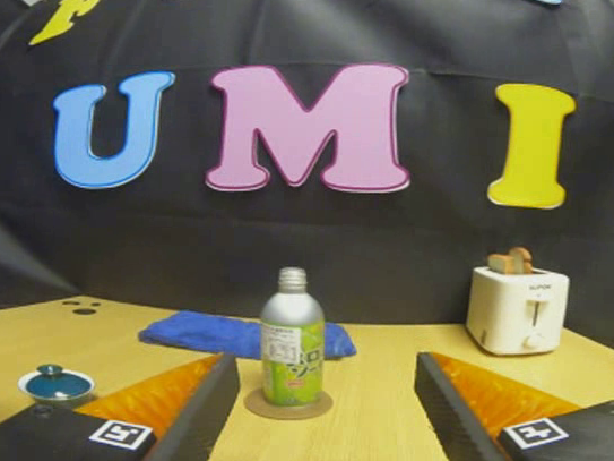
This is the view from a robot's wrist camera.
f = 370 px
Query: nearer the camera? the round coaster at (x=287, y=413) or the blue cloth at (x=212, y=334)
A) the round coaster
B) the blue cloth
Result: A
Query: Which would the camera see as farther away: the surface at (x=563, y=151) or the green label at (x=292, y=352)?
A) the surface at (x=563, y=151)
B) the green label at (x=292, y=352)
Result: A
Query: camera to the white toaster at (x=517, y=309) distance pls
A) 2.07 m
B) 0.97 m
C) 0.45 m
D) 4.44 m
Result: C
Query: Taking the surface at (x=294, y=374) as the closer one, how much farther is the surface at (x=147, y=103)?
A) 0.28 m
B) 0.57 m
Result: A
